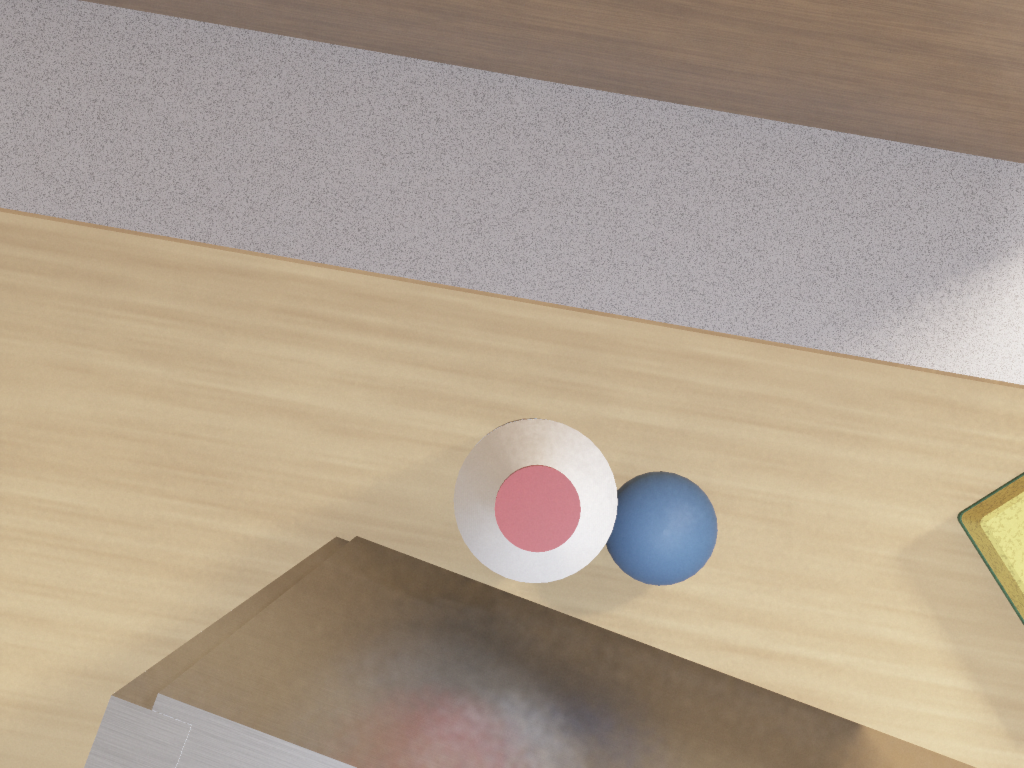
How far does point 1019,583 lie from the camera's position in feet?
2.185

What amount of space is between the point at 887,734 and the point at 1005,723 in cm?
5.4

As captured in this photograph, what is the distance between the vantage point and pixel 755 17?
115.2cm

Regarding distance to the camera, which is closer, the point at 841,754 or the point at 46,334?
the point at 841,754

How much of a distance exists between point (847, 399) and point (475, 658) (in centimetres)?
28.1

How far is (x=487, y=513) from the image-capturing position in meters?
0.567

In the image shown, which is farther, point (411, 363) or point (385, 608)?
point (411, 363)

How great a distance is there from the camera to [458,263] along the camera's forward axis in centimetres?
148.9

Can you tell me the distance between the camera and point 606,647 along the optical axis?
25.09 inches

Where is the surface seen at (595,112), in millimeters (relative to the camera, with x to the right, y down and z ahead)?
(80, -260, 1491)

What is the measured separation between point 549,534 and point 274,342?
8.50 inches

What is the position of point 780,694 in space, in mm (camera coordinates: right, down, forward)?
(121, 140, 701)

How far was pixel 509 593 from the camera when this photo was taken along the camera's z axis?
70.0 centimetres

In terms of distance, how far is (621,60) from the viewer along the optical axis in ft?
4.451

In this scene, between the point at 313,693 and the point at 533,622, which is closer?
the point at 313,693

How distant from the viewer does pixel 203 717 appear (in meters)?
0.308

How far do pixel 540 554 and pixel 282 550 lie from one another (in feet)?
0.584

